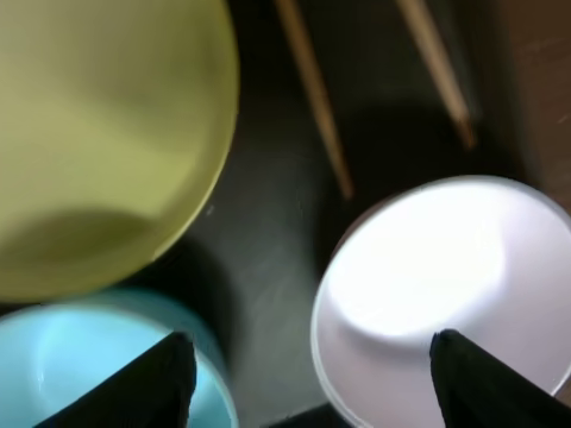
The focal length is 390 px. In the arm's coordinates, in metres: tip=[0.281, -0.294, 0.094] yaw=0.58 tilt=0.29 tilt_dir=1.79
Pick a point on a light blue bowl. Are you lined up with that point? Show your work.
Light blue bowl: at (30, 363)
Going straight down, the gripper lands at: (287, 247)
Offset right in the image ≈ -0.122 m
Offset up in the image ≈ -0.054 m
Image right, in the arm's axes = (cos(yaw), sin(yaw)) = (cos(0.58), sin(0.58)) = (0.836, 0.548)
Image up, in the arm's axes = (-sin(yaw), cos(yaw)) = (-0.548, 0.836)
Move = offset right * image right + offset up * image up = -0.122 * (0.836, 0.548) + (-0.054) * (-0.548, 0.836) = (-0.072, -0.112) m
Target = tip + move = (0.281, -0.294) + (-0.072, -0.112) = (0.209, -0.406) m
Distance to move = sqrt((-0.072)^2 + (-0.112)^2) = 0.133 m
Lined up (within 0.02 m)? 0.133 >= 0.02, so no
